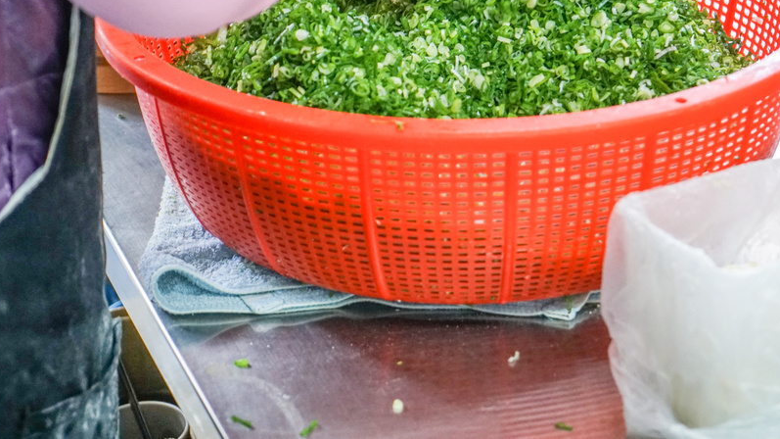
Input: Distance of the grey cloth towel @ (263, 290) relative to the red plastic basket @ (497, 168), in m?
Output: ~0.220 m
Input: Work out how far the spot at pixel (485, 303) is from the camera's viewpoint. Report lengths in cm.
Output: ~143.6 cm
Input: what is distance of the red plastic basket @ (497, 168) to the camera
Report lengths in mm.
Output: ~1355 mm
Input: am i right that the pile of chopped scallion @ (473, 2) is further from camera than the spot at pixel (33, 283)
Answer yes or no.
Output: Yes
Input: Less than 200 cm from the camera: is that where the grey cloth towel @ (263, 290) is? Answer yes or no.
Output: Yes
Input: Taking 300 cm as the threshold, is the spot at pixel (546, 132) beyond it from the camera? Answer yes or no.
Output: No
